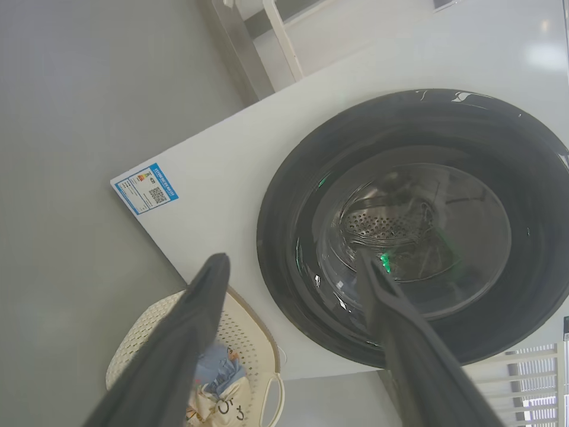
Guess how far the spot at pixel (480, 44) is from the lens. Approx. 32.9 centimetres.
Guess how far the spot at pixel (403, 123) is from the lens. Approx. 36.3 centimetres.
Guess how far the spot at pixel (440, 90) is from the lens. Approx. 33.8 centimetres.
Guess how far the spot at pixel (341, 140) is from the lens. Approx. 38.6 centimetres.
Guess how far the spot at pixel (424, 127) is from the lens. Approx. 36.2 centimetres.
